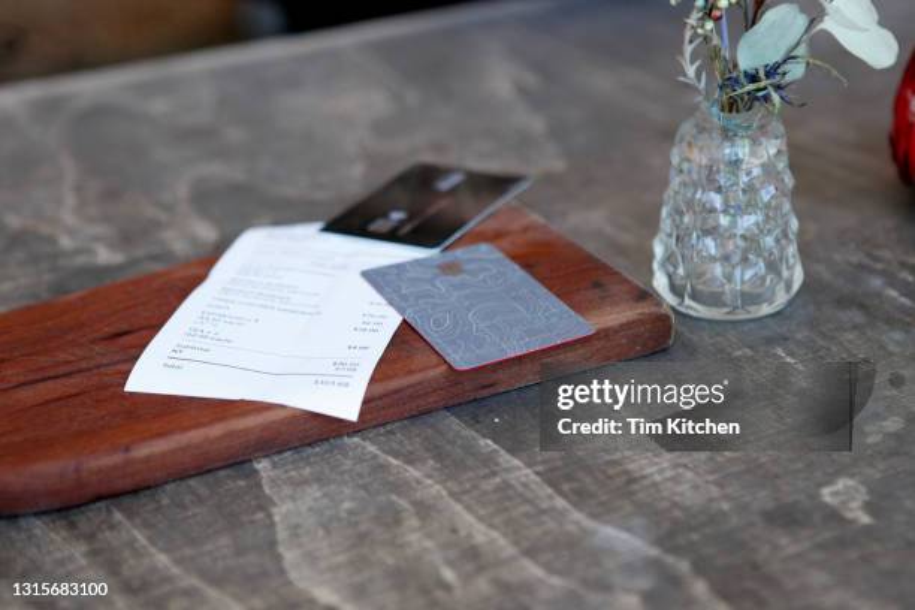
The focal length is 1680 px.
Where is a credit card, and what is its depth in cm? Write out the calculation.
Pixel: (476, 307)
Edges: (362, 274), (589, 334)
Apparent size = sqrt((589 - 362)^2 + (334 - 274)^2) = 235 px
True size: about 8.7 cm
Depth = focal length * true size / apparent size = 1680 * 8.7 / 235 = 62.2 cm
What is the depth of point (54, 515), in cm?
55.9
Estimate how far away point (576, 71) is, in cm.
94.1
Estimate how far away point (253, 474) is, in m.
0.570
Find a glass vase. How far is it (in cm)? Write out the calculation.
Pixel: (728, 219)
Edges: (724, 319), (733, 114)
Apparent size = sqrt((733 - 724)^2 + (319 - 114)^2) = 205 px
True size: about 7.6 cm
Depth = focal length * true size / apparent size = 1680 * 7.6 / 205 = 62.3 cm
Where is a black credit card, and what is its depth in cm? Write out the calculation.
Pixel: (428, 205)
Edges: (323, 229), (530, 183)
Apparent size = sqrt((530 - 323)^2 + (229 - 183)^2) = 212 px
True size: about 9.1 cm
Depth = focal length * true size / apparent size = 1680 * 9.1 / 212 = 72.1 cm
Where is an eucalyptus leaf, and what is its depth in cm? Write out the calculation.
Pixel: (866, 42)
Edges: (821, 24), (896, 56)
Apparent size = sqrt((896 - 821)^2 + (56 - 24)^2) = 82 px
True size: about 2.8 cm
Depth = focal length * true size / apparent size = 1680 * 2.8 / 82 = 57.4 cm
